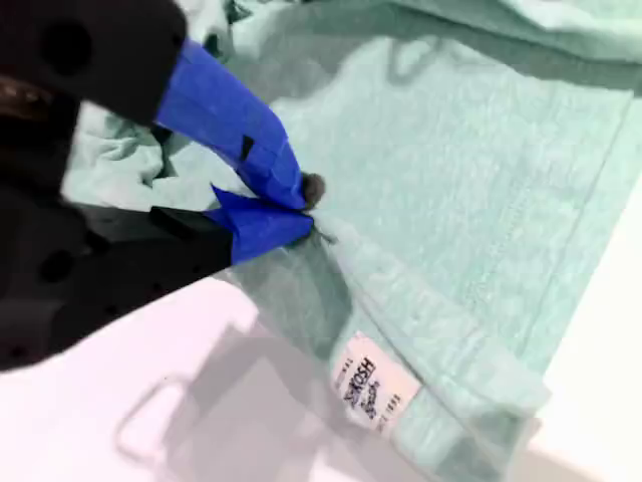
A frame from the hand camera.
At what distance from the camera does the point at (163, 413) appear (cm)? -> Approximately 15.6 cm.
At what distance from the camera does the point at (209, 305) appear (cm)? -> Approximately 16.2 cm.
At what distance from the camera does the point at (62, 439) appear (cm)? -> Approximately 17.3 cm.
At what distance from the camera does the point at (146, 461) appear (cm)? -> Approximately 15.3 cm.
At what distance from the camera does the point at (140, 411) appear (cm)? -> Approximately 16.1 cm.
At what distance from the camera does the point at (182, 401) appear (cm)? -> Approximately 15.4 cm.
